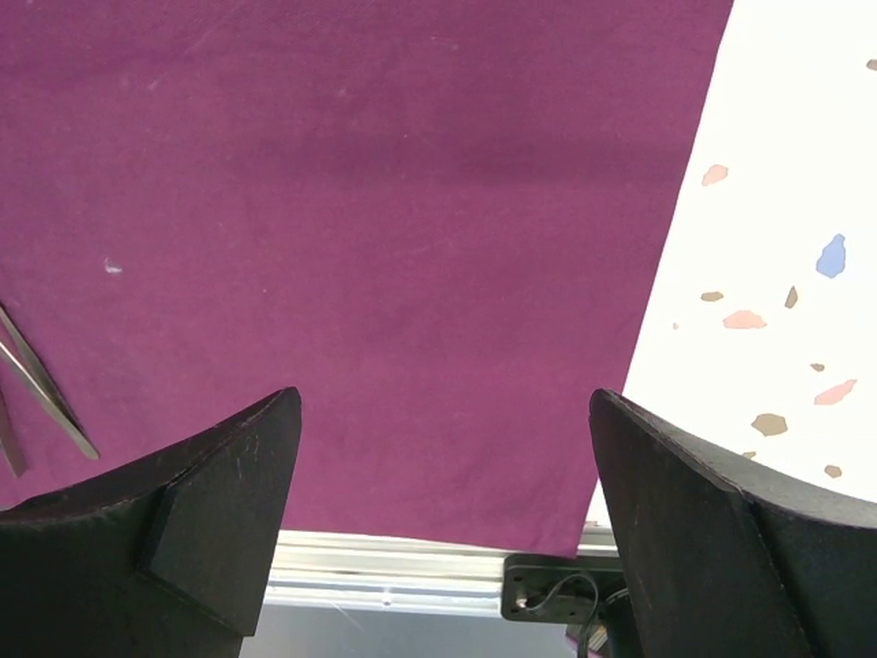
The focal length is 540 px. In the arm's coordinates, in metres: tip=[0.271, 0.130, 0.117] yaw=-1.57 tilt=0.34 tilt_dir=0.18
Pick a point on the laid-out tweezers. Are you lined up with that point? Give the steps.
Laid-out tweezers: pixel (25, 363)
Going straight down, the gripper lands at: (462, 254)
Gap right in the image ≈ -0.237 m
Gap up in the image ≈ -0.069 m
Image right, in the arm's axes = (cos(yaw), sin(yaw)) = (cos(-1.57), sin(-1.57)) = (0.001, -1.000)
Image up, in the arm's axes = (-sin(yaw), cos(yaw)) = (1.000, 0.001)
Move = gap right * image right + gap up * image up = -0.237 * (0.001, -1.000) + (-0.069) * (1.000, 0.001) = (-0.069, 0.237) m
Goal = tip + move = (0.271, 0.130) + (-0.069, 0.237) = (0.202, 0.367) m
Distance to move = sqrt((-0.069)^2 + 0.237^2) = 0.247 m
Lined up (within 0.02 m)? 0.247 >= 0.02, so no
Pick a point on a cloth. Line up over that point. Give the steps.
Cloth: pixel (388, 209)
Going straight down, the gripper lands at: (462, 254)
Gap right in the image ≈ -0.032 m
Gap up in the image ≈ 0.020 m
Image right, in the arm's axes = (cos(yaw), sin(yaw)) = (cos(-1.57), sin(-1.57)) = (0.001, -1.000)
Image up, in the arm's axes = (-sin(yaw), cos(yaw)) = (1.000, 0.001)
Move = gap right * image right + gap up * image up = -0.032 * (0.001, -1.000) + 0.020 * (1.000, 0.001) = (0.020, 0.032) m
Goal = tip + move = (0.271, 0.130) + (0.020, 0.032) = (0.291, 0.162) m
Distance to move = sqrt(0.020^2 + 0.032^2) = 0.038 m
Lined up before the move (within 0.02 m)? 0.038 >= 0.02, so no
